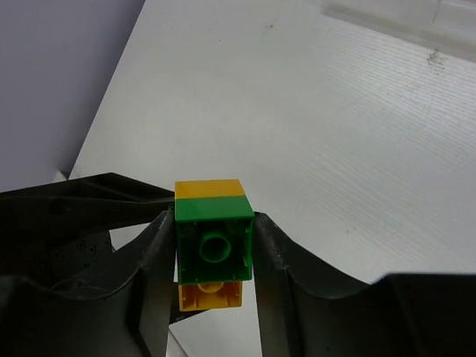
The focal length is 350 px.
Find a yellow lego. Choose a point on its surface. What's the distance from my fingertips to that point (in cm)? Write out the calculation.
Where the fingertips would meet: at (214, 219), depth ≈ 14.9 cm
Yellow lego: at (210, 295), depth ≈ 17.1 cm
Forward = object depth - fingertip depth = 17.1 - 14.9 = 2.2 cm
Right of the fingertips ≈ -0.2 cm
Down from the fingertips ≈ 4.0 cm
Distance = sqrt(forward^2 + right^2 + down^2) = sqrt(2.2^2 + (-0.2)^2 + 4.0^2) = 4.6 cm
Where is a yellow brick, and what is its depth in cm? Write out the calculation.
Position in the image: (210, 187)
Opposite edges: (174, 190), (241, 187)
Apparent size = sqrt((241 - 174)^2 + (190 - 187)^2) = 67 px
Physical size ≈ 3.1 cm
Distance = focal length * physical size / apparent size = 350 * 3.1 / 67 = 16.2 cm
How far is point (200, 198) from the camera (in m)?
0.15
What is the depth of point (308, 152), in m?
0.38
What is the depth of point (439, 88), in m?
0.31
